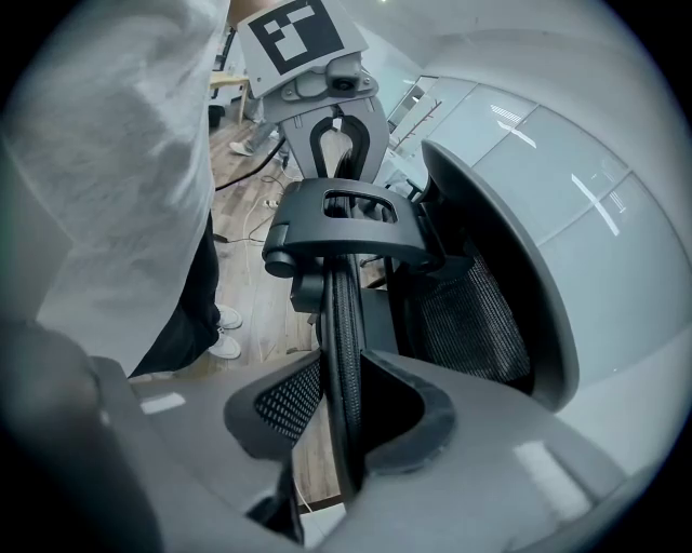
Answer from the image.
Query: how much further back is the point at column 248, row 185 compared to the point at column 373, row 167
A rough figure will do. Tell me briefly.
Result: Approximately 101 cm.
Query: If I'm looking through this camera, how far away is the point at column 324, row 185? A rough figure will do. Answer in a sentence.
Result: The camera is 12 cm from the point at column 324, row 185.
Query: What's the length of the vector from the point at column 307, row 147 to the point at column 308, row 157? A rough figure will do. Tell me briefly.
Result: Looks like 1 cm.
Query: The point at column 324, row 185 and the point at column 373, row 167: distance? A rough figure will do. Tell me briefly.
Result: Looks like 7 cm.
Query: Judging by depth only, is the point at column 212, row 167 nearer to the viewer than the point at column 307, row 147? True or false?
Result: False.
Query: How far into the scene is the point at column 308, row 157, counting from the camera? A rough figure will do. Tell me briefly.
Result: 14 cm, roughly.
